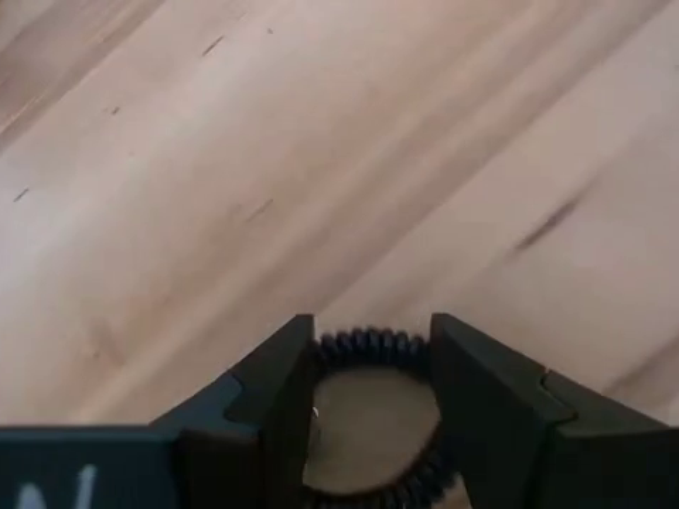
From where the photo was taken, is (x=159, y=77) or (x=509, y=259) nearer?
(x=509, y=259)

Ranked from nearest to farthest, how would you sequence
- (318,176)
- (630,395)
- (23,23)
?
(630,395) → (318,176) → (23,23)

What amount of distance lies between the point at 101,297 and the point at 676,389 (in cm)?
14.1

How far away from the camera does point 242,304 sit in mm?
117

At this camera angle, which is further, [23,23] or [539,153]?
[23,23]

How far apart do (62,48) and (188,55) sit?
0.144 ft

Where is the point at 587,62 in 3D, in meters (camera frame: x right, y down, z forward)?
(0.058, -0.045, 0.107)

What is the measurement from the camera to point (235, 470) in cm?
4.8

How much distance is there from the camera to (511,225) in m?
0.105

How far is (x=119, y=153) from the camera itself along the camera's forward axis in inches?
5.13

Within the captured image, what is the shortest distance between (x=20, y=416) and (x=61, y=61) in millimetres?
106

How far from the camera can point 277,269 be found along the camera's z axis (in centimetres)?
11.6

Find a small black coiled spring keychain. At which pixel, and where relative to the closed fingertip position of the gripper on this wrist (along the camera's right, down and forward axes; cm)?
(369, 348), offset (-0.2, 0.2, -0.2)

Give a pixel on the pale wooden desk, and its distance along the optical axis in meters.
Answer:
[160,212], 0.125 meters

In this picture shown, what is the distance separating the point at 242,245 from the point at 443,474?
0.239 ft

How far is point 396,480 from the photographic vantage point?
105 millimetres

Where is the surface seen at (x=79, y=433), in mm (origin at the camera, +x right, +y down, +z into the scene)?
(-20, 14, 35)

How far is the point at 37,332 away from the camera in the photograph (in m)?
0.129

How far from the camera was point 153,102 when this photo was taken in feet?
0.427
